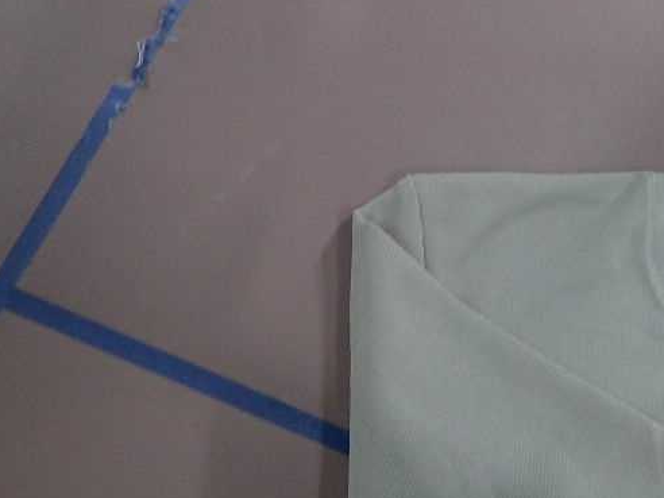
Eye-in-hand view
I'm wondering how far the spot at pixel (x=305, y=223) is from the spot at pixel (x=356, y=231). (in centimetres) -> 2.6cm
From the camera's point of view, which is nearer: the spot at pixel (x=145, y=427) or the spot at pixel (x=305, y=223)? -> the spot at pixel (x=145, y=427)
The spot at pixel (x=521, y=350) — depth? (in centimetres) -> 30.8cm
Is the spot at pixel (x=541, y=118) or the spot at pixel (x=356, y=231) the nearer one? -> the spot at pixel (x=356, y=231)
Measure the straight-line distance from the spot at pixel (x=145, y=427) to the spot at pixel (x=639, y=195). (in centimetres) -> 29.0cm
How far from the camera would you say the spot at pixel (x=625, y=168) is? (in centimetres) -> 36.4cm
Estimate how far from the lens the spot at pixel (x=639, y=195) is. (in centimetres) -> 35.8cm
